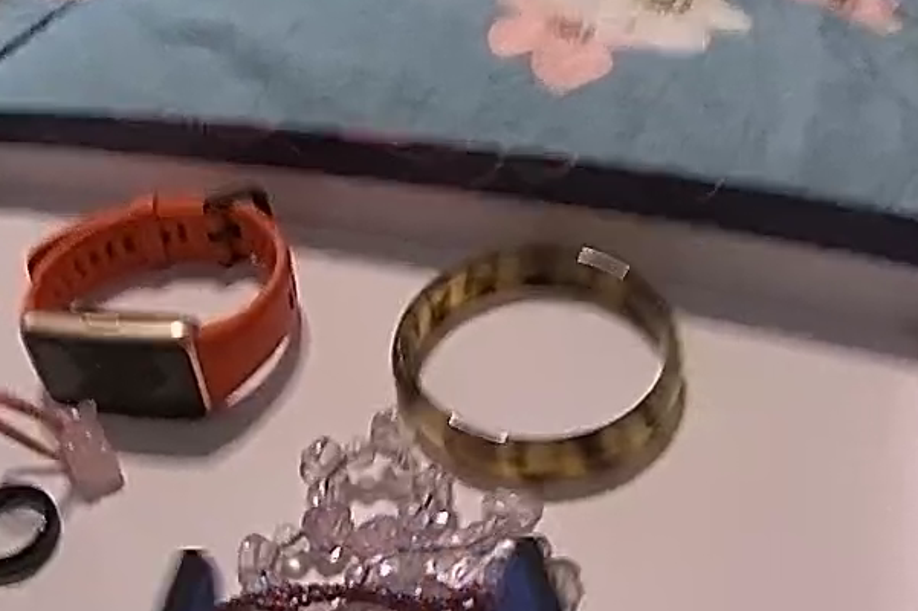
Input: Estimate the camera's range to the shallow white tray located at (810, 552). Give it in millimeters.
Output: 160 mm
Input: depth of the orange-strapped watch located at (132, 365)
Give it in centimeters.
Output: 19.7 cm
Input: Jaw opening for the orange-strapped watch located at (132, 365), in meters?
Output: 0.062 m
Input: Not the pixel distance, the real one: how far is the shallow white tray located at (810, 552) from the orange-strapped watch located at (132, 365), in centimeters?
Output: 14.3 cm
